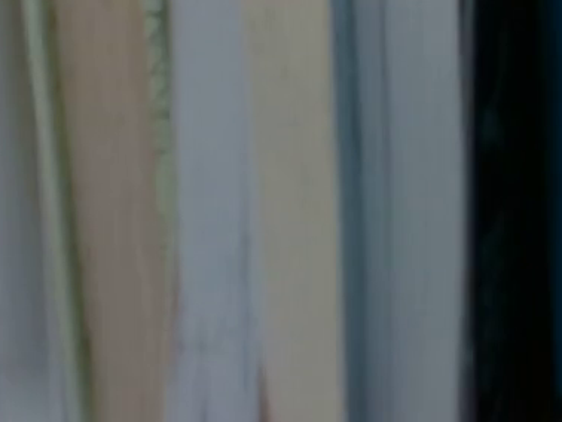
So how far away from us is the surface at x=27, y=335 in this picture, in mm? A rough figure will do. Answer in JSON.
Answer:
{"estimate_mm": 153}
What is the distance between the camera and the surface at x=254, y=376, in mm? A rough figure will do. Answer in JSON.
Answer:
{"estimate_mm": 129}
farther from camera: the surface at x=37, y=381 than the surface at x=391, y=324? Answer in JSON.
Answer:
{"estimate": true}
How far is the surface at x=179, y=335 from me, looking through this camera, in mm? A rough figure will do. Answer in JSON.
Answer:
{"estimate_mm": 132}
